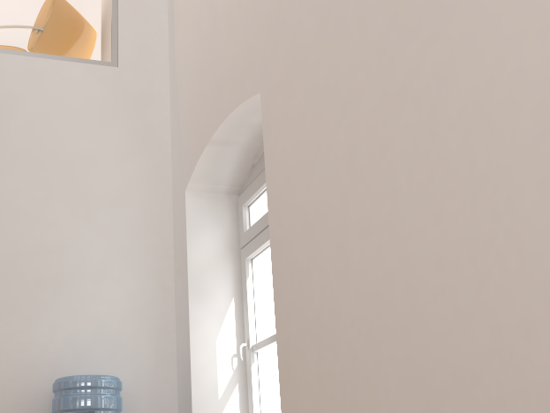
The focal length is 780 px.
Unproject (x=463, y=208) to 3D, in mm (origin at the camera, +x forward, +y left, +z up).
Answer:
(2108, -497, -7)

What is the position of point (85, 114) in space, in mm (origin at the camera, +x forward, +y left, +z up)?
(5017, 1226, 596)

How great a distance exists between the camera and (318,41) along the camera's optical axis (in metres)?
3.06

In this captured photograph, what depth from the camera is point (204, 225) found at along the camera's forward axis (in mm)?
4733

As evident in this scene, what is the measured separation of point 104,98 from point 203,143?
3.37 feet

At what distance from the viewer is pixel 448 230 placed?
7.10 ft

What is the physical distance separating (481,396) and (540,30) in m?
0.90

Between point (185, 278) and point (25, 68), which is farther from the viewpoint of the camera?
point (25, 68)

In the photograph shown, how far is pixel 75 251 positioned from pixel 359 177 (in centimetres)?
255

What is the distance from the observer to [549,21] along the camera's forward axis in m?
1.85

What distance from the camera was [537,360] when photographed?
1.80 meters

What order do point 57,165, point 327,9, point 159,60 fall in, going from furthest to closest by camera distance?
point 159,60 > point 57,165 > point 327,9

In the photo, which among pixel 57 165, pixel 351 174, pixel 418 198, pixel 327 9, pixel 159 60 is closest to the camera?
pixel 418 198

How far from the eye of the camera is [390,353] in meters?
2.40

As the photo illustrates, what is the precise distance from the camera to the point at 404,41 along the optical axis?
245cm

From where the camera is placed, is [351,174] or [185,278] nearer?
[351,174]

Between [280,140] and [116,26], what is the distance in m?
2.45

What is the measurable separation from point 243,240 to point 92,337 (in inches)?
42.0

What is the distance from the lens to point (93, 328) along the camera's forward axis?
4577 mm

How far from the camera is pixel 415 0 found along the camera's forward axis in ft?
7.90

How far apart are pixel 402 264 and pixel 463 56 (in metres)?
0.63

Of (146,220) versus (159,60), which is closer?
(146,220)

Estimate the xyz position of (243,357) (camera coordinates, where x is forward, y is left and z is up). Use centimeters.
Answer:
(454, 19, -88)
